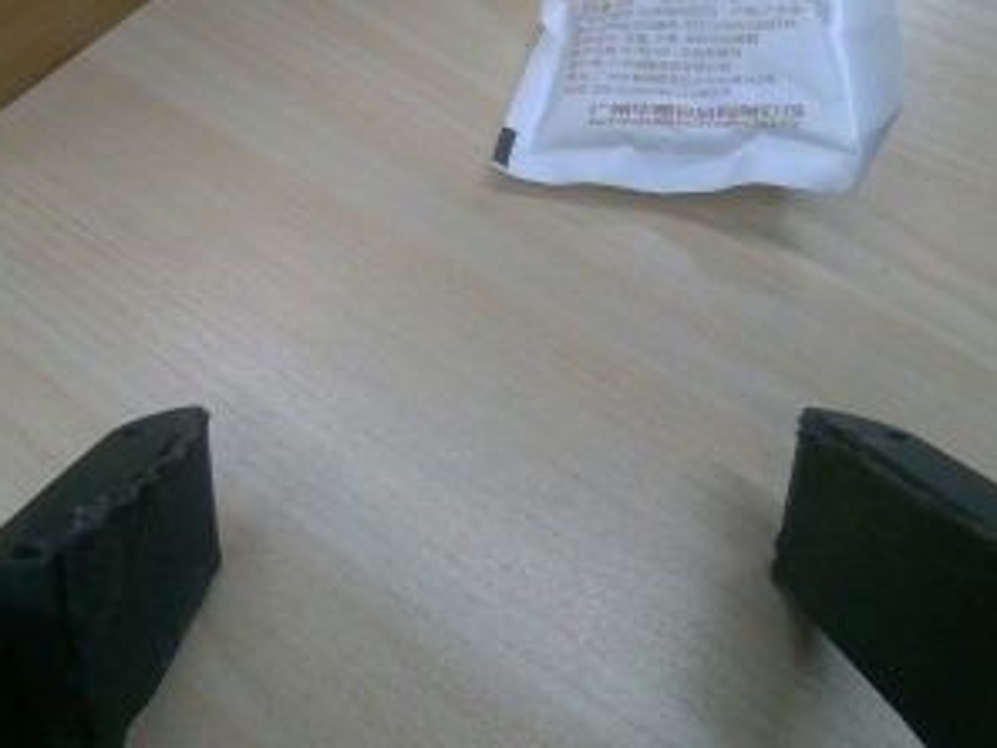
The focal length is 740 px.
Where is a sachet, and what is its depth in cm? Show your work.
Pixel: (702, 85)
Endpoints: (517, 94), (901, 94)
Size in the image = 901 - 517 = 384 px
Physical size ≈ 6.5 cm
Distance = focal length * physical size / size in the image = 740 * 6.5 / 384 = 12.5 cm
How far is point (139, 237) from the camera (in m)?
0.131
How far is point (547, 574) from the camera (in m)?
0.105
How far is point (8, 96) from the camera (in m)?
0.143
